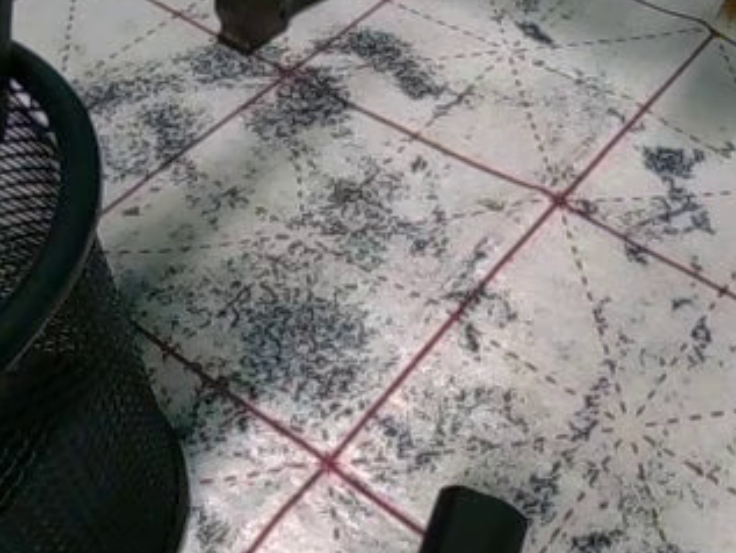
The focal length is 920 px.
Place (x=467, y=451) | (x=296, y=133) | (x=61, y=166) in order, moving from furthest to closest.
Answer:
(x=296, y=133)
(x=467, y=451)
(x=61, y=166)

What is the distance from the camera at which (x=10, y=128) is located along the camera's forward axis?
6.02 inches

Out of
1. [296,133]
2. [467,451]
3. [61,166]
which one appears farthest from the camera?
[296,133]

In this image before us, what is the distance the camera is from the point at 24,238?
165mm

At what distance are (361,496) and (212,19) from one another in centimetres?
17.7

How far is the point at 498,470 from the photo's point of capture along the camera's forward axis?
7.83 inches

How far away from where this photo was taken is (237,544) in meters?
0.189

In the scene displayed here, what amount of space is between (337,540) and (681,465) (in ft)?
0.255

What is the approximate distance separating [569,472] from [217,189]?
0.403ft

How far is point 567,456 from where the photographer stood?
0.201 m

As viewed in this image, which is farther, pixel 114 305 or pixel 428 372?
pixel 428 372

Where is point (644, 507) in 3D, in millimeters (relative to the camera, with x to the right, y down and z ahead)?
(60, 50, 192)

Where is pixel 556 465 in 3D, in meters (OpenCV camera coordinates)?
(0.042, 0.042, 0.199)

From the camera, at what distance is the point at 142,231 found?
0.246 metres

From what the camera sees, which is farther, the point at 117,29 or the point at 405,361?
the point at 117,29

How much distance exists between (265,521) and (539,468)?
0.200 feet

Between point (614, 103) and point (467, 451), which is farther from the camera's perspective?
point (614, 103)

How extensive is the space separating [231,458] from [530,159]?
0.397ft

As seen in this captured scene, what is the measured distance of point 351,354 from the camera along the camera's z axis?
219 millimetres

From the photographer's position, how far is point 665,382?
0.212m

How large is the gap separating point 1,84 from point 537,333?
13.5 cm

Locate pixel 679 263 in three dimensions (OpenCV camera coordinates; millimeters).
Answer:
(81, -3, 235)

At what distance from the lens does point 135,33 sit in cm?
30.1
